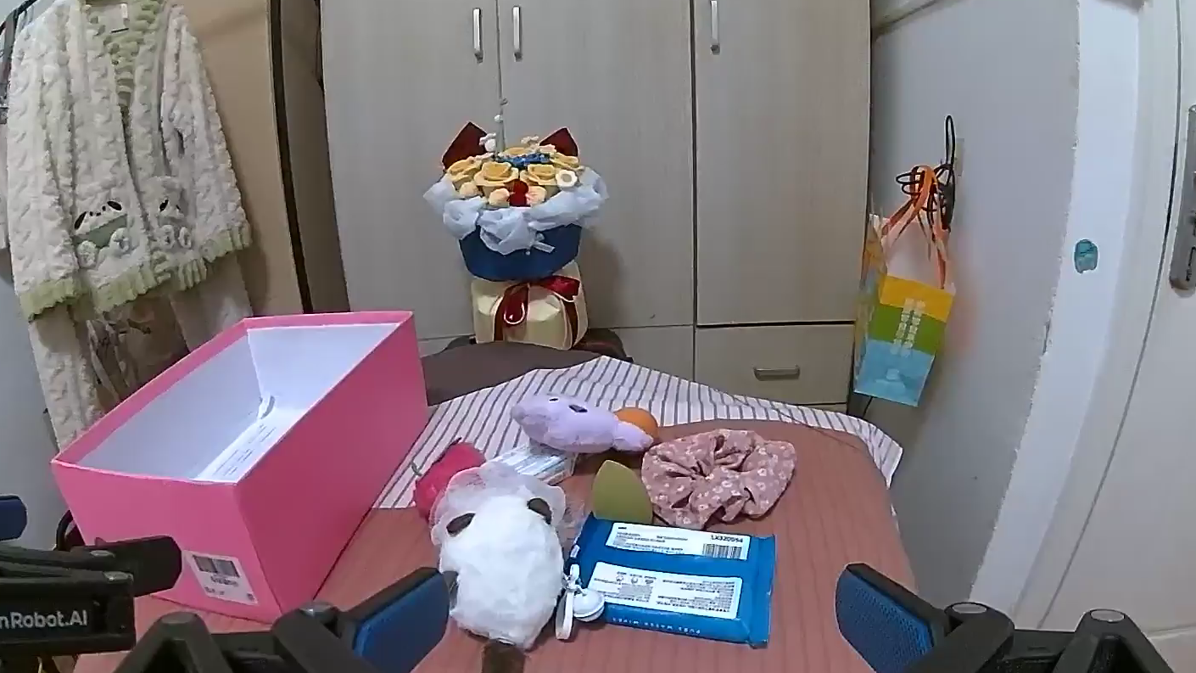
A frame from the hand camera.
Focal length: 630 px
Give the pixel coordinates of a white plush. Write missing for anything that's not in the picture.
(495, 562)
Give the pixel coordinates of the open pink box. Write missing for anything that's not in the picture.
(232, 502)
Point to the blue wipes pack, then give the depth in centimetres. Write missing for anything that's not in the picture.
(679, 579), 38cm
